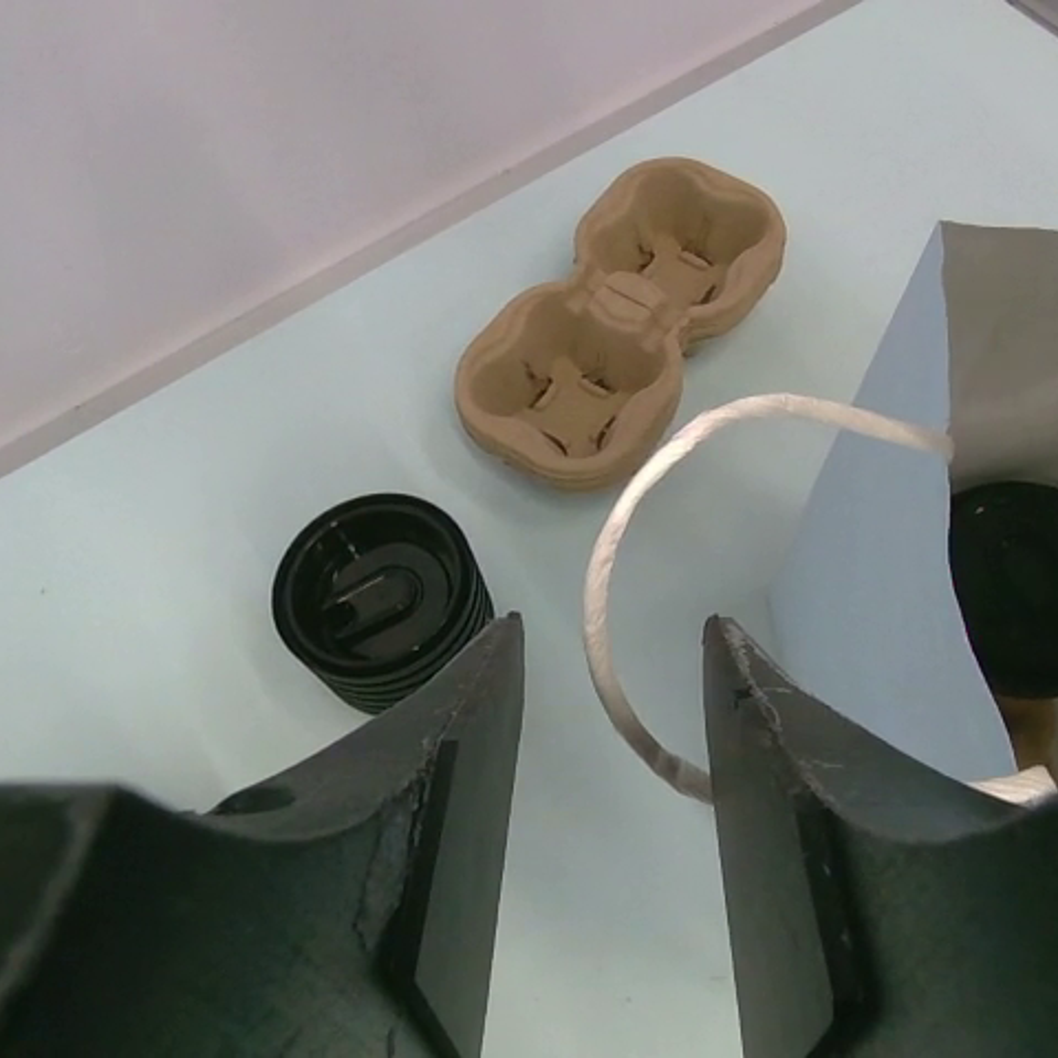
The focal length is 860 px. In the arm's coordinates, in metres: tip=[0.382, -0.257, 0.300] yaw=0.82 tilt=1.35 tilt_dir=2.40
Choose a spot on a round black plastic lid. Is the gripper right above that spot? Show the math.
Round black plastic lid: pixel (1045, 571)
Going straight down, the gripper lands at: (633, 846)
Error right in the image ≈ 0.158 m
Error up in the image ≈ 0.080 m
Image right, in the arm's axes = (cos(yaw), sin(yaw)) = (cos(0.82), sin(0.82)) = (0.682, 0.731)
Image up, in the arm's axes = (-sin(yaw), cos(yaw)) = (-0.731, 0.682)
Move = error right · image right + error up · image up = 0.158 · (0.682, 0.731) + 0.080 · (-0.731, 0.682) = (0.049, 0.170) m
New position = tip + move = (0.382, -0.257) + (0.049, 0.170) = (0.431, -0.087) m
Distance to move = √(0.049² + 0.170²) = 0.177 m
Lined up (within 0.02 m)? 0.177 ≥ 0.02, so no
